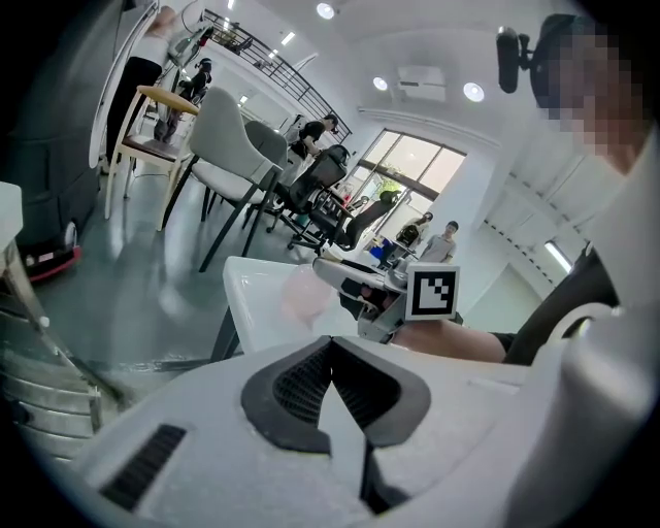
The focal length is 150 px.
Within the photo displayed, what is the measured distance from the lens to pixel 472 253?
2.95m

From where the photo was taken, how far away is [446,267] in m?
0.15

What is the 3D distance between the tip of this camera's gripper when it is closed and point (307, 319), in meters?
0.15

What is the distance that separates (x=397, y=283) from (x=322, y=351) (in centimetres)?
13.5

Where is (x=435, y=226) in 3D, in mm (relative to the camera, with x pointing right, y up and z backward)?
(2752, 884, -3539)

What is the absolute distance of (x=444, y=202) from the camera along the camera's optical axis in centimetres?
342.4

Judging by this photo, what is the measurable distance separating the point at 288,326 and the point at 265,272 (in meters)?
0.10

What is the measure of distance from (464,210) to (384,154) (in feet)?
11.80

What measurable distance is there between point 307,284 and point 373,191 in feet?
18.74

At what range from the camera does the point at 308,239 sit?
1.87 m

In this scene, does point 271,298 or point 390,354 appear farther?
point 271,298

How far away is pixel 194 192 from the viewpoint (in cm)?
115.9

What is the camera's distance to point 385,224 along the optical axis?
4.82 m

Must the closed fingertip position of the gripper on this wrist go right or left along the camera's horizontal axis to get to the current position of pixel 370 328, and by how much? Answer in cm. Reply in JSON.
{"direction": "right", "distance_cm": 5.1}

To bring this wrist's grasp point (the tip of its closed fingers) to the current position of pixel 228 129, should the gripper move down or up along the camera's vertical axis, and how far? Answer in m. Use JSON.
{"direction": "up", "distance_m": 0.519}

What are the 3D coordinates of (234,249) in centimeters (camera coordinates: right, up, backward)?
(-67.5, 8.0, -100.3)

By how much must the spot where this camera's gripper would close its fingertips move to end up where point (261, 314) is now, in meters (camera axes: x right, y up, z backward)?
(-0.099, -0.019, -0.082)

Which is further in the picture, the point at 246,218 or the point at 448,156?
the point at 448,156

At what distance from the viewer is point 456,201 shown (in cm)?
324.4

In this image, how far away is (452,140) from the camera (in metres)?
3.34

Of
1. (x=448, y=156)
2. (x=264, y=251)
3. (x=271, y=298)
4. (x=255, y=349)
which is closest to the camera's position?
(x=255, y=349)

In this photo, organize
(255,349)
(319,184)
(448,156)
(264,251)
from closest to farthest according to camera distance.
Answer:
(255,349) → (264,251) → (319,184) → (448,156)

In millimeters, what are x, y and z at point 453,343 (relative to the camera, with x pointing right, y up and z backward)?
(171, -116, -166)

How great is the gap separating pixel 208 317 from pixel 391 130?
7560 millimetres

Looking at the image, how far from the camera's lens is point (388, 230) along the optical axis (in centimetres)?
471.1

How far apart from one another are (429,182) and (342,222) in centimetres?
447.3

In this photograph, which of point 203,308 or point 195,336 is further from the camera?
point 203,308
